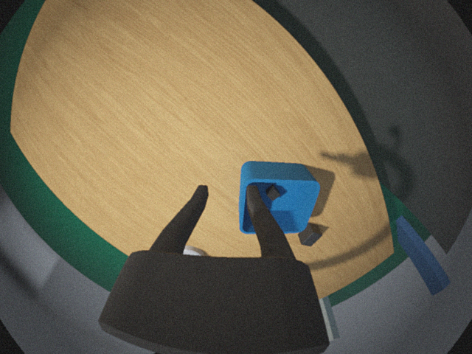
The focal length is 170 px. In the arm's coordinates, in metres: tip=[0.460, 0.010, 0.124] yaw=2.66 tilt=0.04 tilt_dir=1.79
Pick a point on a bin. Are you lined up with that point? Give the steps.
Bin: at (290, 200)
Spot straight below the gripper: (231, 132)
Error right in the image ≈ 0.143 m
Error up in the image ≈ -0.162 m
Image right, in the arm's axes = (cos(yaw), sin(yaw)) = (cos(2.66), sin(2.66)) = (-0.886, 0.463)
Image up, in the arm's axes = (-sin(yaw), cos(yaw)) = (-0.463, -0.886)
Move = error right × image right + error up × image up = 0.143 × (-0.886, 0.463) + (-0.162) × (-0.463, -0.886) = (-0.052, 0.210) m
Goal = tip + move = (0.460, 0.010) + (-0.052, 0.210) = (0.408, 0.220) m
Length of the move = √((-0.052)² + 0.210²) = 0.216 m
Lined up (within 0.02 m)? 0.216 ≥ 0.02, so no
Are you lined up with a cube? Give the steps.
Cube: at (272, 192)
Spot straight below the gripper: (231, 132)
Error right in the image ≈ 0.088 m
Error up in the image ≈ -0.123 m
Image right, in the arm's axes = (cos(yaw), sin(yaw)) = (cos(2.66), sin(2.66)) = (-0.886, 0.463)
Image up, in the arm's axes = (-sin(yaw), cos(yaw)) = (-0.463, -0.886)
Move = error right × image right + error up × image up = 0.088 × (-0.886, 0.463) + (-0.123) × (-0.463, -0.886) = (-0.021, 0.150) m
Goal = tip + move = (0.460, 0.010) + (-0.021, 0.150) = (0.439, 0.160) m
Length of the move = √((-0.021)² + 0.150²) = 0.151 m
Lined up (within 0.02 m)? 0.151 ≥ 0.02, so no
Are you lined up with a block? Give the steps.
Block: at (310, 234)
Spot straight below the gripper: (231, 132)
Error right in the image ≈ 0.209 m
Error up in the image ≈ -0.256 m
Image right, in the arm's axes = (cos(yaw), sin(yaw)) = (cos(2.66), sin(2.66)) = (-0.886, 0.463)
Image up, in the arm's axes = (-sin(yaw), cos(yaw)) = (-0.463, -0.886)
Move = error right × image right + error up × image up = 0.209 × (-0.886, 0.463) + (-0.256) × (-0.463, -0.886) = (-0.067, 0.324) m
Goal = tip + move = (0.460, 0.010) + (-0.067, 0.324) = (0.393, 0.334) m
Length of the move = √((-0.067)² + 0.324²) = 0.331 m
Lined up (within 0.02 m)? 0.331 ≥ 0.02, so no
